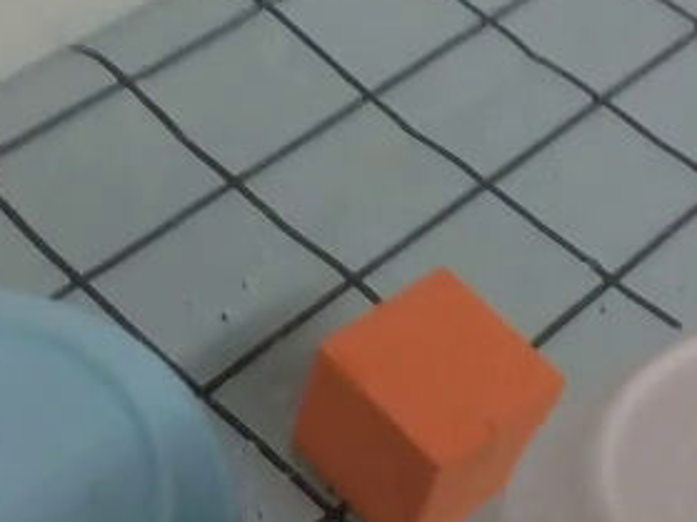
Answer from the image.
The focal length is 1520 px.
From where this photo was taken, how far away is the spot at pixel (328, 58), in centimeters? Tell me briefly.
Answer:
The spot at pixel (328, 58) has a depth from the camera of 51.6 centimeters.
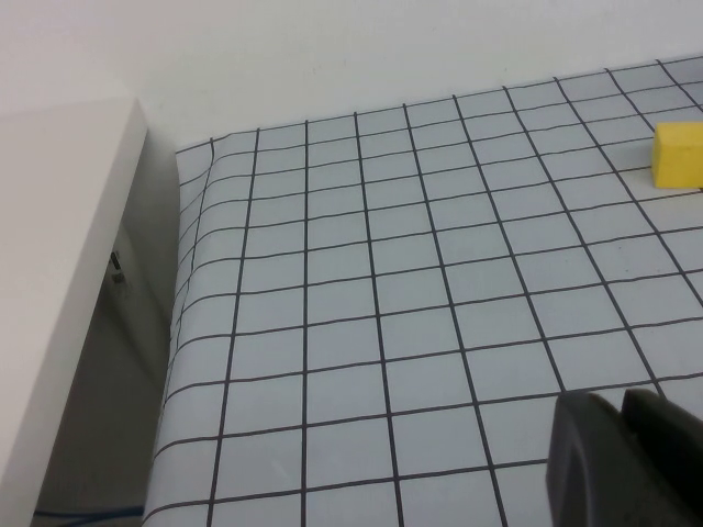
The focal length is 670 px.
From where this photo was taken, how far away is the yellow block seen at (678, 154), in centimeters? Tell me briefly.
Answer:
The yellow block seen at (678, 154) has a depth from the camera of 53.4 centimeters.
